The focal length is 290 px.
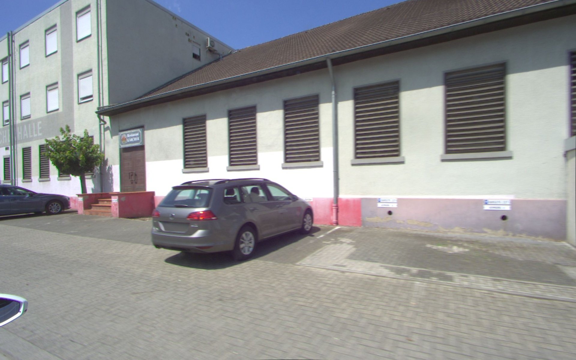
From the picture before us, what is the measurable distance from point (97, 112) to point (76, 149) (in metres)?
2.55

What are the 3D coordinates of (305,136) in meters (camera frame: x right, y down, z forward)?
(0.55, -1.55, 9.68)

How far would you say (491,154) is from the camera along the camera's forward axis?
712 centimetres

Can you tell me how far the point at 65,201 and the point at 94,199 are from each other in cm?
222

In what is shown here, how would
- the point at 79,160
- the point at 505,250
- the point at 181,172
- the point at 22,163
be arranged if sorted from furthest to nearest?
the point at 22,163, the point at 79,160, the point at 181,172, the point at 505,250

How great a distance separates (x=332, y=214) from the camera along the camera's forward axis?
909 cm

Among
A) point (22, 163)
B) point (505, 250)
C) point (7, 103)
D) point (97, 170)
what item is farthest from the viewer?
point (7, 103)

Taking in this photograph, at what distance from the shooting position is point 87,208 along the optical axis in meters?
13.3

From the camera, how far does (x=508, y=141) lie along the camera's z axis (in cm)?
701

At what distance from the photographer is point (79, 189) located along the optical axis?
53.9 ft

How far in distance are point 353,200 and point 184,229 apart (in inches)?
211

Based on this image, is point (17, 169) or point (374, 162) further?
point (17, 169)

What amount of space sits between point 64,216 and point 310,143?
11.1m

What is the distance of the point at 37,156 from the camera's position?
62.1ft

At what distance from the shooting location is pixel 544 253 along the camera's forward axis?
571cm

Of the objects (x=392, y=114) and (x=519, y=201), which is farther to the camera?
(x=392, y=114)

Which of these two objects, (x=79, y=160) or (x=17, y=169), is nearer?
(x=79, y=160)

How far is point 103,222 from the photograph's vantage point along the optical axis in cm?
1089

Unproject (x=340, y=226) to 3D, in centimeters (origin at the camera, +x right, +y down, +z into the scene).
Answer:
(155, 119, 886)

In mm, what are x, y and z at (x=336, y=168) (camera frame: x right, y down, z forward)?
(1430, -486, 8837)

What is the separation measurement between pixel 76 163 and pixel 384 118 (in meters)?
13.9

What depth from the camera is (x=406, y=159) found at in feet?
26.6

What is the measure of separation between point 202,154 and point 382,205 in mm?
7337
